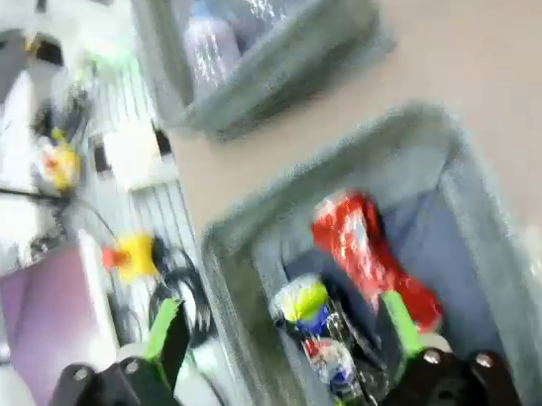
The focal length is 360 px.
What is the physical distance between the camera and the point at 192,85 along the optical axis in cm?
39.4

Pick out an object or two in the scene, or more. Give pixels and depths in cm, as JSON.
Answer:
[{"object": "dark can", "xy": [328, 354], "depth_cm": 26.6}, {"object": "basket", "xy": [354, 151], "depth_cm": 25.0}, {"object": "red can", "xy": [375, 257], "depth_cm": 24.0}]

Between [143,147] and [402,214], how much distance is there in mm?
472

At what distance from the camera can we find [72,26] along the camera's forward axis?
2.061 feet

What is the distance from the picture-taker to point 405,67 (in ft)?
0.95

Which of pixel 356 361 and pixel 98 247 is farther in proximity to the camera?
pixel 98 247

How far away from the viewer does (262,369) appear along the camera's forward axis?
0.28 meters

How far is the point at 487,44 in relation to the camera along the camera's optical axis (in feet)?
0.81

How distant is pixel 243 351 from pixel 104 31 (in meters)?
0.74

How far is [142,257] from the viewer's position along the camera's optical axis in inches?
22.72

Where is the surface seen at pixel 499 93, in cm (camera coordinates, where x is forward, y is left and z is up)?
(24.4, -19.0, 9.1)

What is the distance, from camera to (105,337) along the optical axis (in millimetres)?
624

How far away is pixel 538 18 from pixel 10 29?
33.67 inches

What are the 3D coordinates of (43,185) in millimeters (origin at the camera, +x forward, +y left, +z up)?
(769, 571, 43)

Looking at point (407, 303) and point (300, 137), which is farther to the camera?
point (300, 137)

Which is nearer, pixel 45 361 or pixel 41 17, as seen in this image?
pixel 41 17

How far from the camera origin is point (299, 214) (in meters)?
0.32

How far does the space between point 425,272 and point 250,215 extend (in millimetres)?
150
